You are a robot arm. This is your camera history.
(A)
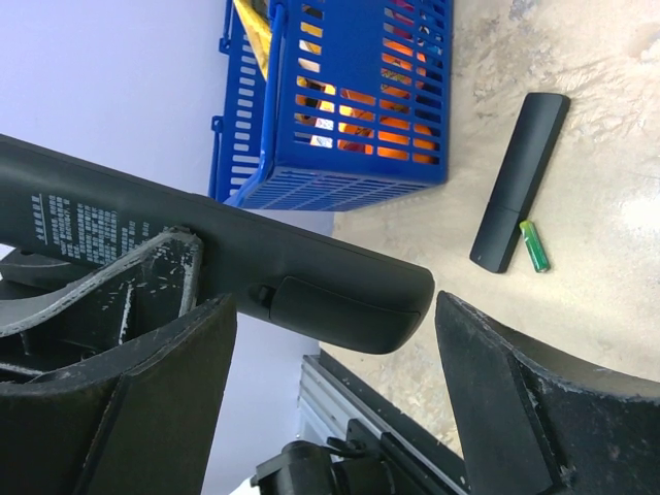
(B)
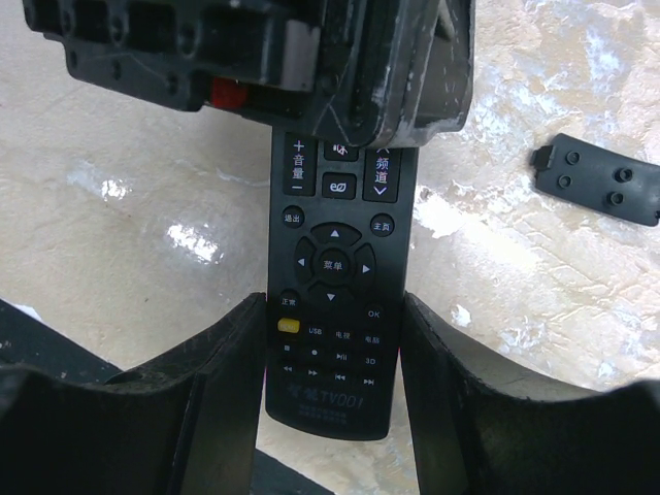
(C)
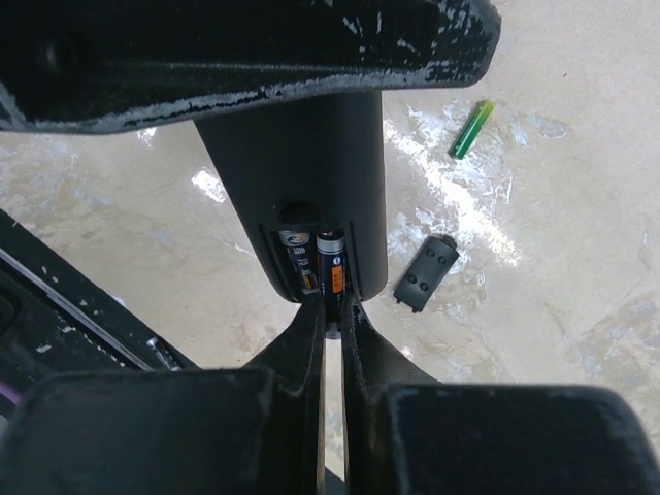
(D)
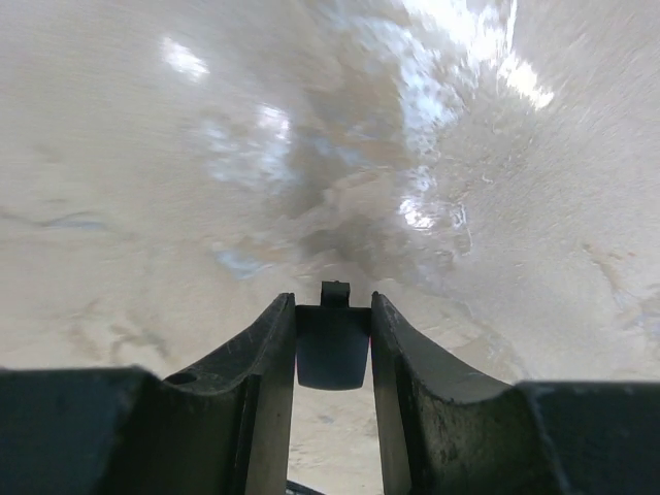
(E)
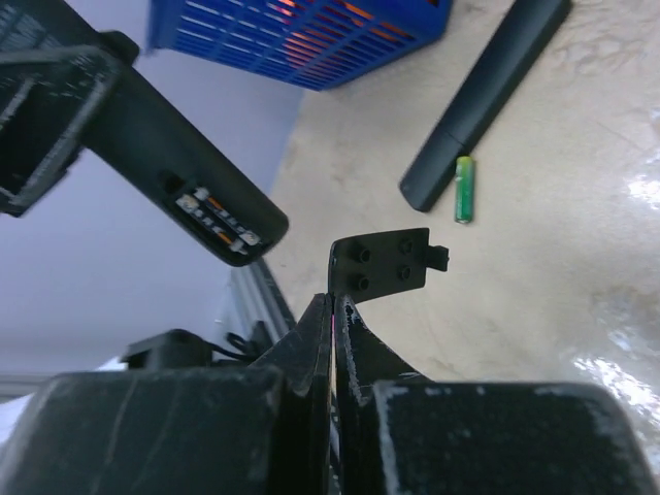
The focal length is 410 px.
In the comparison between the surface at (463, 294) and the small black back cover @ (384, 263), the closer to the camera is the small black back cover @ (384, 263).
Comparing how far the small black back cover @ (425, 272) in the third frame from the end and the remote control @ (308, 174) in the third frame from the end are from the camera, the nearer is the remote control.
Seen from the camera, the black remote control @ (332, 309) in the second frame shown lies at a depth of 132 millimeters.
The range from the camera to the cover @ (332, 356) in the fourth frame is 148 millimeters.
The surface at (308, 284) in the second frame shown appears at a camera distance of 131 millimeters.
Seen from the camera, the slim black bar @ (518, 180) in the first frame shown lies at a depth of 332 millimeters.
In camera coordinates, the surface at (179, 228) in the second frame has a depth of 184 millimeters.
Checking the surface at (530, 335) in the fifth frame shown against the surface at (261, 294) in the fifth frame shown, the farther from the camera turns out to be the surface at (261, 294) in the fifth frame shown.
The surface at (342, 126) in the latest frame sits 451 millimeters from the camera.
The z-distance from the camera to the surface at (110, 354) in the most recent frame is 677 millimeters.
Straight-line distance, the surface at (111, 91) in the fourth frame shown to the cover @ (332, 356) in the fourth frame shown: 124 millimeters.
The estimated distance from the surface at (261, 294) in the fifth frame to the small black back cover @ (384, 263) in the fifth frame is 428 millimeters.
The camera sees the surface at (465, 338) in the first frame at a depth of 114 millimeters.
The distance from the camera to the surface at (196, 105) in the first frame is 598 millimeters.
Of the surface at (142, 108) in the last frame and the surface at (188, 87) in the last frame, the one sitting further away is the surface at (188, 87) in the last frame.
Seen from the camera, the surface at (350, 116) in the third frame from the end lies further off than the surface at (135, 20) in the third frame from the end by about 28 millimeters.
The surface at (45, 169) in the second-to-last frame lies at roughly 160 millimeters from the camera.
